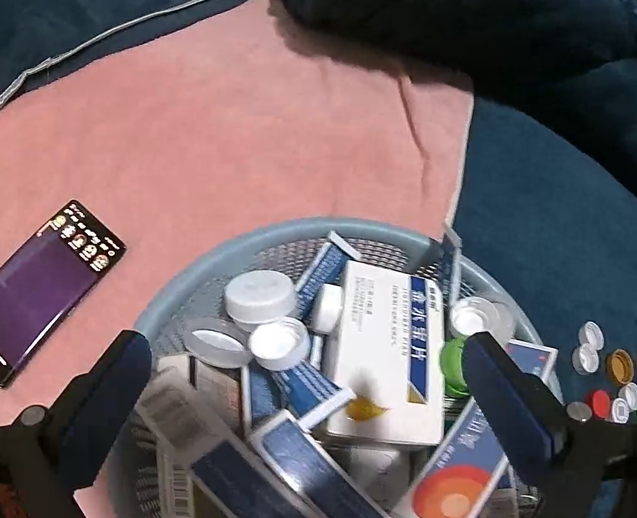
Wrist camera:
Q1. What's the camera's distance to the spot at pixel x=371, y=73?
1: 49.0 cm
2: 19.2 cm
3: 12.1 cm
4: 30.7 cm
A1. 1

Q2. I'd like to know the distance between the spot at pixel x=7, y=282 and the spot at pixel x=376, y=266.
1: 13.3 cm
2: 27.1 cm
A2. 2

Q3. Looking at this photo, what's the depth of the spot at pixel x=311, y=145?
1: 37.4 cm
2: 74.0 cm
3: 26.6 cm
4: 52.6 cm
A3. 1

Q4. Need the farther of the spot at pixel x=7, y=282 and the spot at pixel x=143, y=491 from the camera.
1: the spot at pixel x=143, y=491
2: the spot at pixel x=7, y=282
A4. 2

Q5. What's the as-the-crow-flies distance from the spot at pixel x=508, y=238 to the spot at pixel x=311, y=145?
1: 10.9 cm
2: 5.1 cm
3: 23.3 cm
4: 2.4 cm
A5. 3

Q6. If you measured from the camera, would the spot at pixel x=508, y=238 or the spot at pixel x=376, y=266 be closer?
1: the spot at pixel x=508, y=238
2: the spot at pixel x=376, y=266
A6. 2

